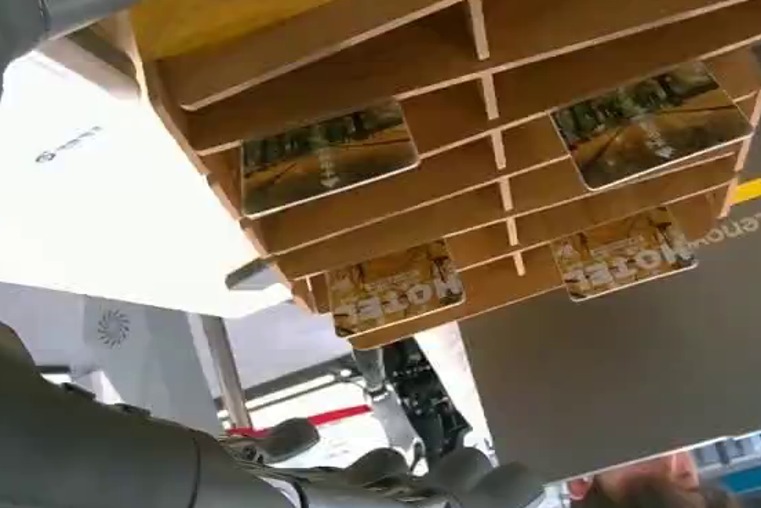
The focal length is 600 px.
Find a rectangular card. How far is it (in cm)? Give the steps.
Location: (334, 153)
Edges: (243, 181), (408, 131)
Size in pixels = sqrt((408 - 243)**2 + (181 - 131)**2) = 172 px
Actual size ~ 5.5 cm
Distance = focal length * actual size / size in pixels = 600 * 5.5 / 172 = 19.2 cm
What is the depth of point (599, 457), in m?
0.350
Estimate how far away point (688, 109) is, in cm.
20.0
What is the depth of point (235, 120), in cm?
19.9
